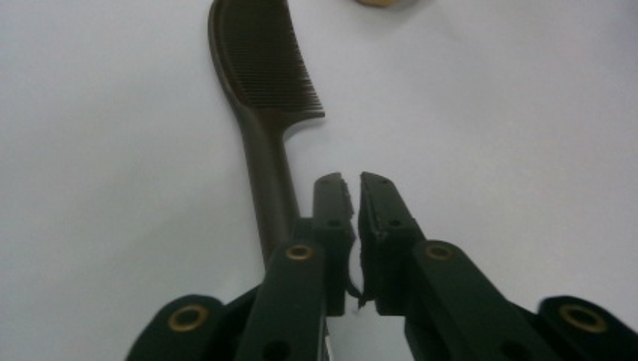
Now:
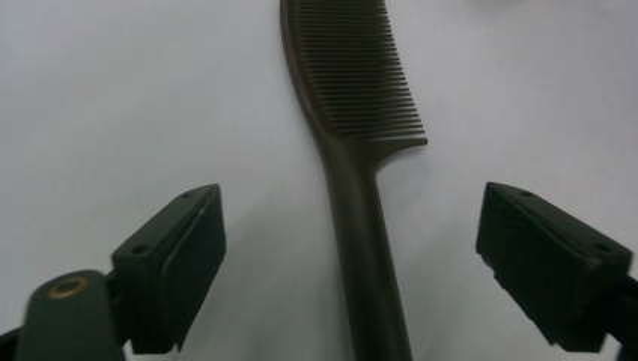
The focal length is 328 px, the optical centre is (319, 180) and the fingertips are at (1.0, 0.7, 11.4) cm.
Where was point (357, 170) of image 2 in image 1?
[266, 131]
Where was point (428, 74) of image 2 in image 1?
[327, 71]
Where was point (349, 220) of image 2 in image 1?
[261, 169]
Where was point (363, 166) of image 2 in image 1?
[272, 130]
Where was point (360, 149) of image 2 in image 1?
[270, 117]
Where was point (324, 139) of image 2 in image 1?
[240, 109]
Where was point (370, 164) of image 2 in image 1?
[278, 129]
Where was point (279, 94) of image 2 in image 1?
[206, 82]
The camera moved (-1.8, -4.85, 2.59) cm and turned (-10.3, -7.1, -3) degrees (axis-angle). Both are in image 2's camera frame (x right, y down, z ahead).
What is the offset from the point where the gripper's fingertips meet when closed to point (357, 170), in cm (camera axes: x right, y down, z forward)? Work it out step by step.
In image 1: (266, 131)
Lens distortion: small
With the camera's turn undone = (266, 131) rotated by (10.3, 7.1, 3) degrees = (310, 68)
Parallax in y = 68 − 170 = -102 px
Pixels from centre = 68 − 180 = -112 px
Depth = (focal length × move down − pixels from centre × move ahead) ÷ parallax = (328 × (-4.85) − (-112) × 2.59) ÷ (-102) = (-1590.8 − (-290.08)) ÷ (-102) = -1300.72 ÷ (-102) = 12.8 cm
Right of the camera = (x − centre x) × depth ÷ focal length = (357 − 319) × 12.8 ÷ 328 = 1.5 cm
Down from the camera = (y − centre y) × depth ÷ focal length = (170 − 180) × 12.8 ÷ 328 = -0.4 cm
Offset = (right, down, depth) − fingertips = (1.5, -0.4, 12.8) − (1.0, 0.7, 11.4) = (0.5, -1.1, 1.4) cm
If I closed now, would that point be between the fingertips? no
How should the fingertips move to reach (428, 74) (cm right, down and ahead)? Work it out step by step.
In image 1: (327, 71)
Lens distortion: small
With the camera's turn undone = (327, 71) rotated by (10.3, 7.1, 3) degrees = (378, 0)
Parallax in y = 0 − 74 = -74 px
Pixels from centre = 0 − 180 = -180 px
Depth = (focal length × move down − pixels from centre × move ahead) ÷ parallax = (328 × (-4.85) − (-180) × 2.59) ÷ (-74) = (-1590.8 − (-466.2)) ÷ (-74) = -1124.6 ÷ (-74) = 15.2 cm
Right of the camera = (x − centre x) × depth ÷ focal length = (428 − 319) × 15.2 ÷ 328 = 5.1 cm
Down from the camera = (y − centre y) × depth ÷ focal length = (74 − 180) × 15.2 ÷ 328 = -4.9 cm
Offset = (right, down, depth) − fingertips = (5.1, -4.9, 15.2) − (1.0, 0.7, 11.4) = (4.1, -5.6, 3.8) cm
If I closed now, would that point be between the fingertips? no
